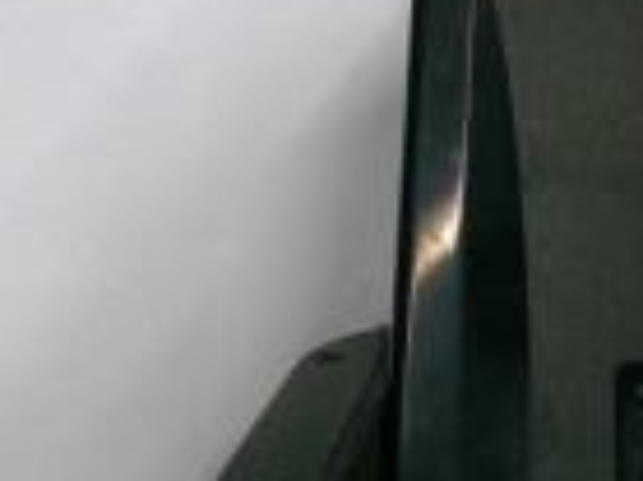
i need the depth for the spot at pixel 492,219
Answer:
8.4 centimeters
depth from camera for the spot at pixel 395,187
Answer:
13.7 centimeters
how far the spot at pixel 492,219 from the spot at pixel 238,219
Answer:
6.3 centimeters
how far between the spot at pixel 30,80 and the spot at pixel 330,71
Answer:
4.3 centimeters
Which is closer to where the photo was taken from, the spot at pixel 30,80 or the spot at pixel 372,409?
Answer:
the spot at pixel 372,409
